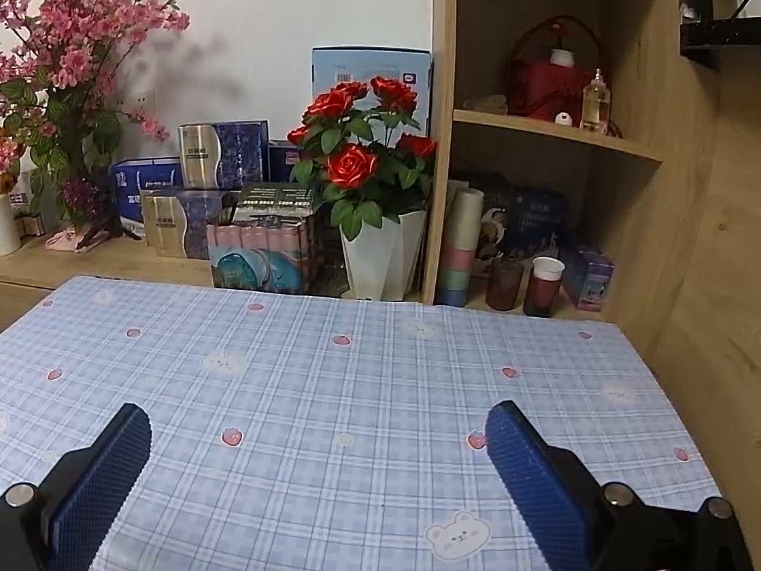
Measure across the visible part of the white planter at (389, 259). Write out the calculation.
Physical span ≈ 13.8 cm
Edges: (347, 267), (418, 254)
Span in pixels = √((418 − 347)² + (267 − 254)²) = 72 px
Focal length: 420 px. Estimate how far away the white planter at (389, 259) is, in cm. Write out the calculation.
Distance = focal length × physical span / span in pixels = 420 × 13.8 / 72 = 80.5 cm
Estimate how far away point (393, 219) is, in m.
0.700
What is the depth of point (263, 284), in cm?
82.1
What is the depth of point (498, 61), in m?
0.803
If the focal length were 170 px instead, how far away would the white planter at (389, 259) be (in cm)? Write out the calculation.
Distance = focal length × physical span / span in pixels = 170 × 13.8 / 72 = 32.6 cm
